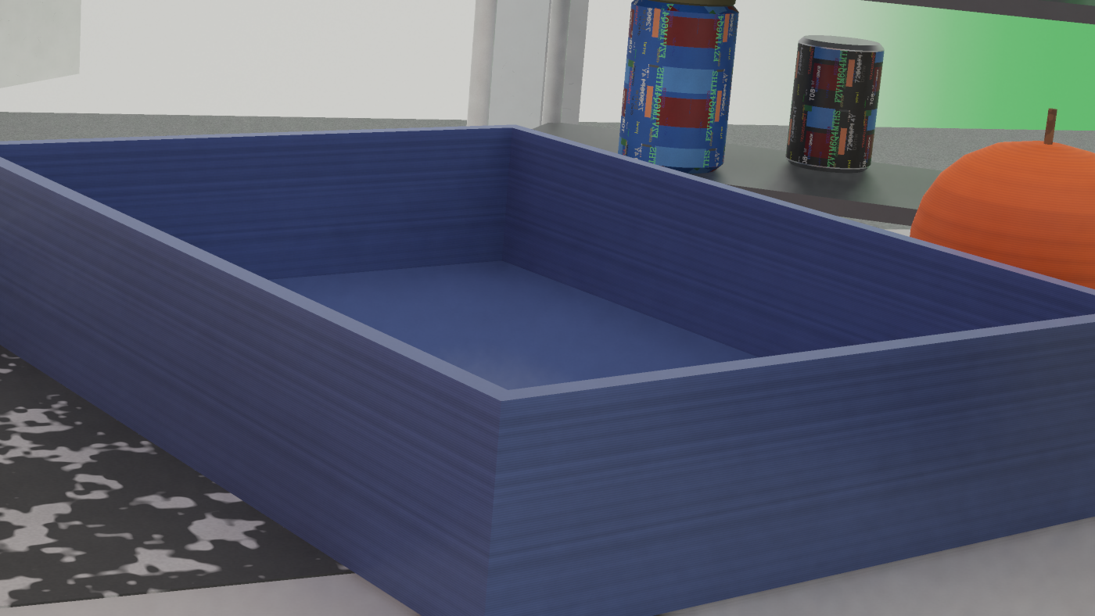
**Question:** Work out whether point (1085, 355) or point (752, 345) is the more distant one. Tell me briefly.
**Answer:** My answer is point (752, 345).

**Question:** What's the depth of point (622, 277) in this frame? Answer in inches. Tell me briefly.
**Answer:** Roughly 24.2 inches.

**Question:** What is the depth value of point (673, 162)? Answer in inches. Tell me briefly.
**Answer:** I'd say 65.0 inches.

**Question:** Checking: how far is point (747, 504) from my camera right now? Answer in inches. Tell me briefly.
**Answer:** It's 15.5 inches away.

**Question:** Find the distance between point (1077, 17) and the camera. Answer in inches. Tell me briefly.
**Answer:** Approximately 59.8 inches.

